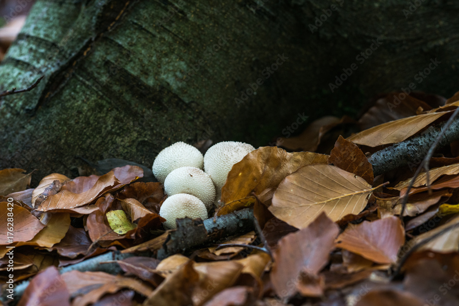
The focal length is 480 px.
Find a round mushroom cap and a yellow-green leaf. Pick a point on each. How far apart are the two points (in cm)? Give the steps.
Round mushroom cap: pixel (191, 184), depth ≈ 27.2 cm
Yellow-green leaf: pixel (119, 222), depth ≈ 25.4 cm
Gap in the image plane ≈ 4.1 cm
Depth gap = 27.2 − 25.4 = 1.8 cm
Distance = √(gap in the image plane² + depth gap²) = √(4.1² + 1.8²) = 4.5 cm
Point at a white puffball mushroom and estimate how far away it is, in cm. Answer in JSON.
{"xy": [176, 159], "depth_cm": 29.1}
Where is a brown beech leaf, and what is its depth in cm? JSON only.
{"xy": [261, 174], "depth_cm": 25.9}
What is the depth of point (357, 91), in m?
0.396
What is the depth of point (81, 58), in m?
0.322
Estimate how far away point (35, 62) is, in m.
0.337
